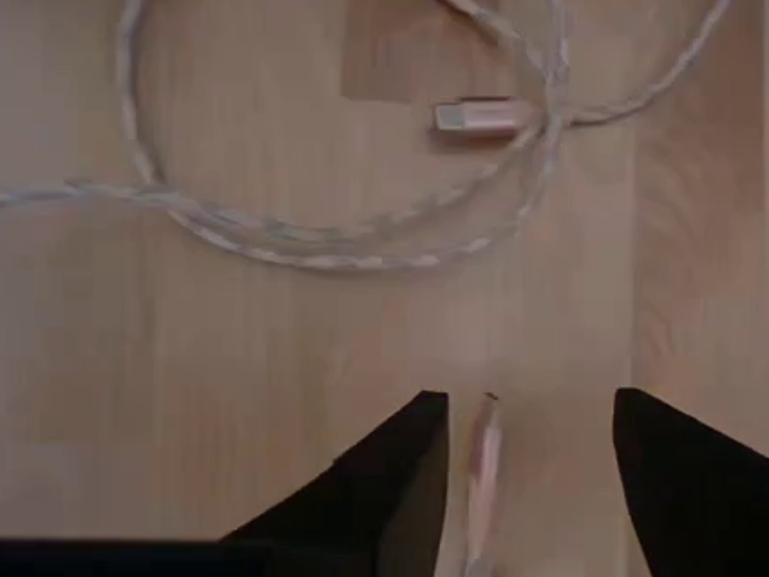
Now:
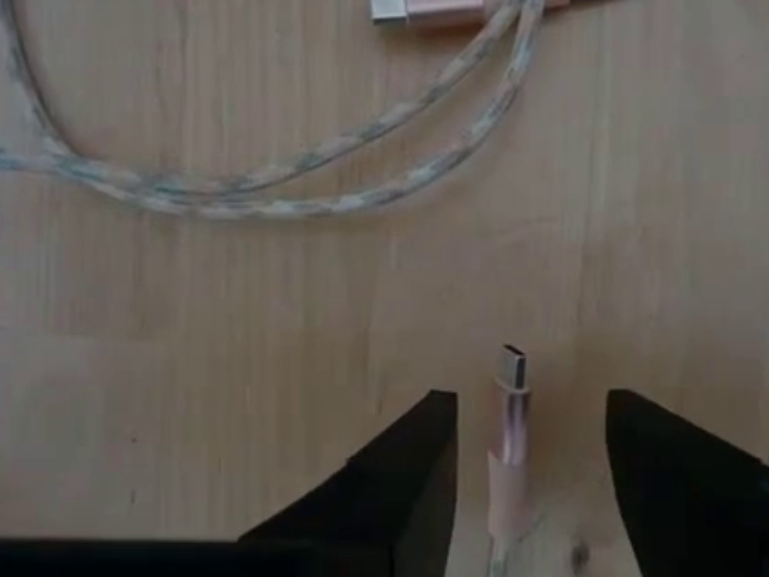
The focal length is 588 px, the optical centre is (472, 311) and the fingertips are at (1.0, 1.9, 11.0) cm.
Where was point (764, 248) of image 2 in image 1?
[612, 339]
